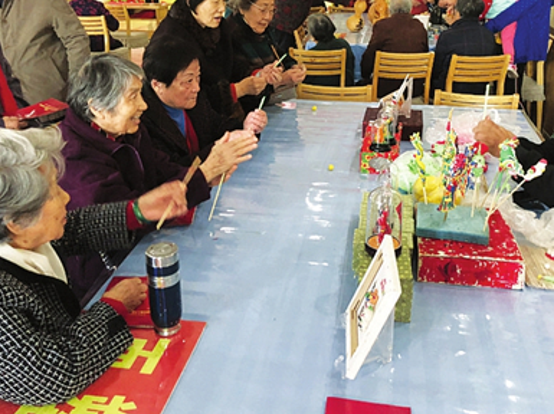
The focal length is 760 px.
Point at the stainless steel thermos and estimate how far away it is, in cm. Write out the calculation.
Pixel: (164, 286)
Edge pixels: (161, 242), (167, 335)
Size in the image = √((167 - 161)² + (335 - 242)²) = 93 px
Actual size ≈ 21.8 cm
Distance from the camera = focal length · actual size / size in the image = 760 · 21.8 / 93 = 178.2 cm
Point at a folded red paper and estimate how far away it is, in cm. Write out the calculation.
Pixel: (43, 111)
Edge pixels: (16, 114), (66, 108)
Size in the image = √((66 - 16)² + (114 - 108)²) = 50 px
Actual size ≈ 18.5 cm
Distance from the camera = focal length · actual size / size in the image = 760 · 18.5 / 50 = 281.2 cm
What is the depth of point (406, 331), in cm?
184.9
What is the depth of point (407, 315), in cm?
186.1
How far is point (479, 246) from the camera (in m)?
2.00
